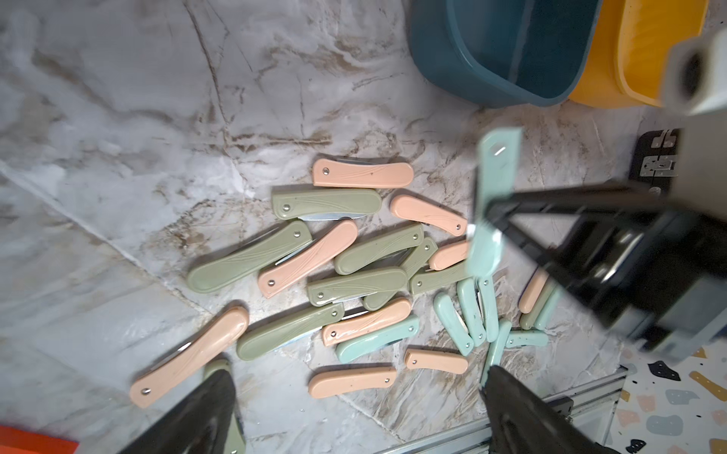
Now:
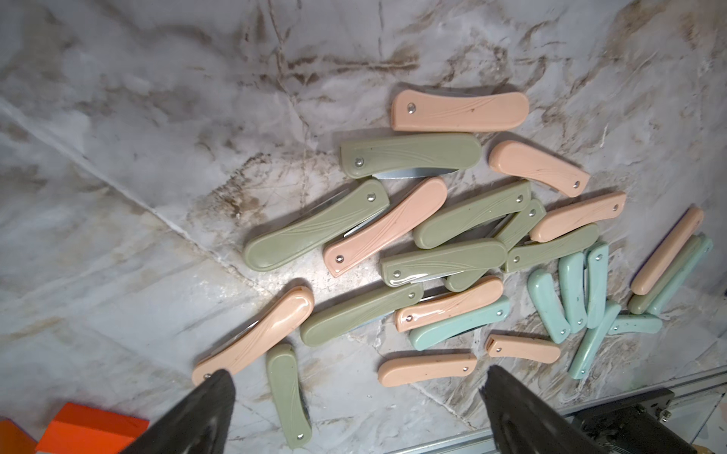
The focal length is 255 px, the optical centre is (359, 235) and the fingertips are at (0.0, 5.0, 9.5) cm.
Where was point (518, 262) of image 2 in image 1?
[421, 286]
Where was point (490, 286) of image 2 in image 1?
[400, 305]
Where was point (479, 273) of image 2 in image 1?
[390, 294]
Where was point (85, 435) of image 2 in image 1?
out of view
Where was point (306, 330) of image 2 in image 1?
[242, 345]
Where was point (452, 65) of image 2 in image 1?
[357, 143]
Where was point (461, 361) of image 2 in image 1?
[382, 372]
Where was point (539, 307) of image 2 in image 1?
[445, 323]
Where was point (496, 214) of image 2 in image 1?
[398, 248]
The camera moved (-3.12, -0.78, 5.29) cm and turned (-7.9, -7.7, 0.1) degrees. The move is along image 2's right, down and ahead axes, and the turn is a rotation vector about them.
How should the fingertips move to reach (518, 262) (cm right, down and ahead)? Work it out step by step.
In image 1: (421, 286)
Lens distortion: small
Corrected for the turn = (421, 286) rotated by (7.9, 7.7, -0.1) degrees = (457, 251)
Disparity in x = 457 - 518 = -61 px
Pixels from centre = 457 - 359 = 98 px
Depth = (focal length * move right - pixels from centre * move ahead) / disparity = (255 * (-3.12) - 98 * 5.29) / (-61) = (-795.6 - 518.42) / (-61) = -1314.02 / (-61) = 21.5 cm
Right of the camera ≈ 13.5 cm
Down from the camera ≈ 2.1 cm
From the fingertips = (right, down, depth) - fingertips = (13.5, 2.1, 21.5) - (0.0, 5.0, 9.5) = (13.5, -2.9, 12.0) cm
Between the fingers? no
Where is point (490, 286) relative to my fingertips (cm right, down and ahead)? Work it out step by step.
In image 1: (400, 305)
Lens distortion: small
Corrected for the turn = (400, 305) rotated by (7.9, 7.7, -0.1) degrees = (435, 270)
Disparity in x = 435 - 490 = -55 px
Pixels from centre = 435 - 359 = 76 px
Depth = (focal length * move right - pixels from centre * move ahead) / disparity = (255 * (-3.12) - 76 * 5.29) / (-55) = (-795.6 - 402.04) / (-55) = -1197.64 / (-55) = 21.8 cm
Right of the camera ≈ 11.3 cm
Down from the camera ≈ 4.1 cm
From the fingertips = (right, down, depth) - fingertips = (11.3, 4.1, 21.8) - (0.0, 5.0, 9.5) = (11.3, -0.9, 12.3) cm
Between the fingers? no
